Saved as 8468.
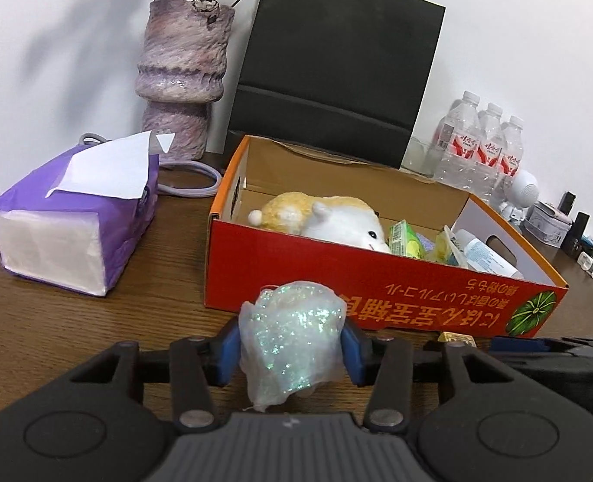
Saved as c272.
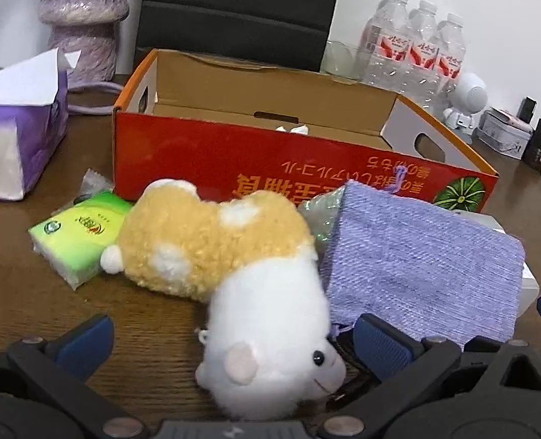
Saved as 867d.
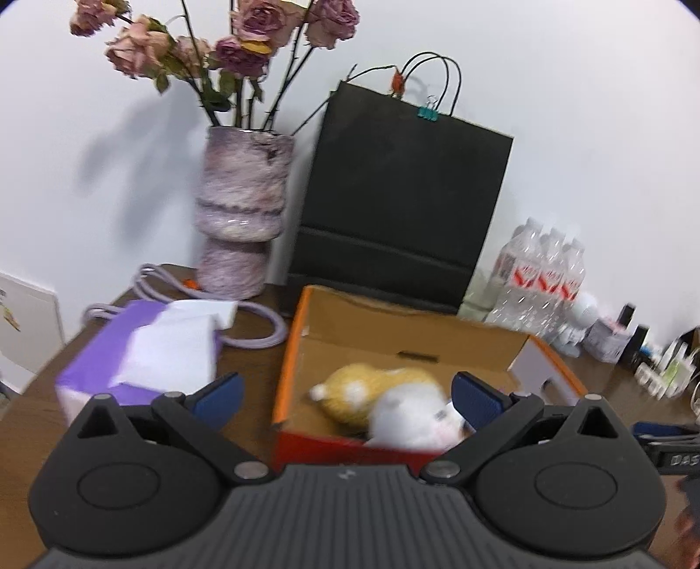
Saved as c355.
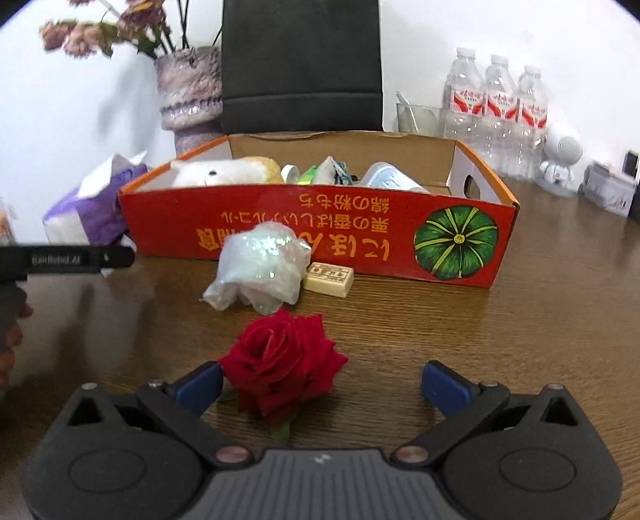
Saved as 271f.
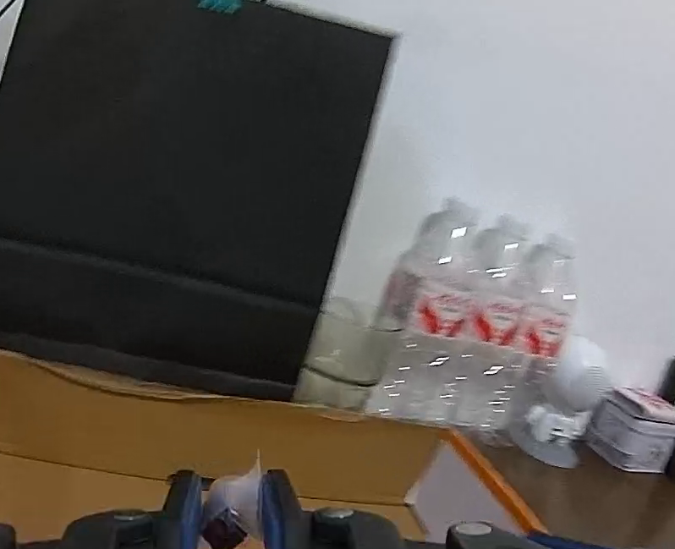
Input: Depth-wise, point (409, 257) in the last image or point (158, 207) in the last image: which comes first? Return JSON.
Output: {"estimate": "point (158, 207) in the last image"}
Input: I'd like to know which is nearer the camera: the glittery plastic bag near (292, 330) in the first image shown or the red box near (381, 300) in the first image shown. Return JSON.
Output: {"estimate": "glittery plastic bag"}
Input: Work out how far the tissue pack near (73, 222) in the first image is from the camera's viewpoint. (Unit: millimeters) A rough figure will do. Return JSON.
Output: {"estimate_mm": 160}
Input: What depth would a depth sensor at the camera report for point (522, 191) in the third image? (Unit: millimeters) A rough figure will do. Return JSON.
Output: {"estimate_mm": 506}
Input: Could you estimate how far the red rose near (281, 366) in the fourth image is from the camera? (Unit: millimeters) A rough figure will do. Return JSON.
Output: {"estimate_mm": 122}
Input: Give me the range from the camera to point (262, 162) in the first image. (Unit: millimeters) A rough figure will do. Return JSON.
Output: {"estimate_mm": 385}
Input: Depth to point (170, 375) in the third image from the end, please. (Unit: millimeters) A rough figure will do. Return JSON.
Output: {"estimate_mm": 188}
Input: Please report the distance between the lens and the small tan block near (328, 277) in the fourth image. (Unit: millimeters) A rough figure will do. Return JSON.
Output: {"estimate_mm": 207}
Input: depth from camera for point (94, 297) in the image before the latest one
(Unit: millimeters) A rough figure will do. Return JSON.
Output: {"estimate_mm": 220}
